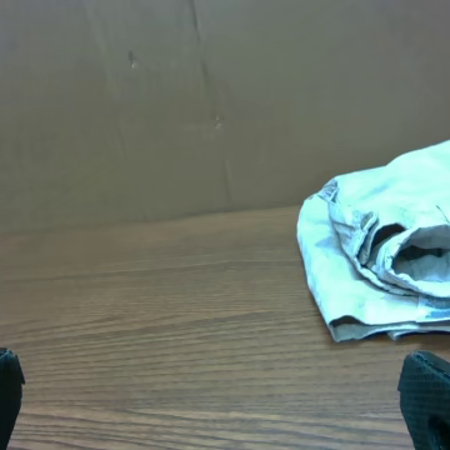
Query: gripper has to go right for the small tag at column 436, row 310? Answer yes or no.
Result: yes
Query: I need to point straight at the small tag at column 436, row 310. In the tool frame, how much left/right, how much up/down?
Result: right: 183 mm, down: 130 mm
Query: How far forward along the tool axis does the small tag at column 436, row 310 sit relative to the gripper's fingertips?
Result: 198 mm
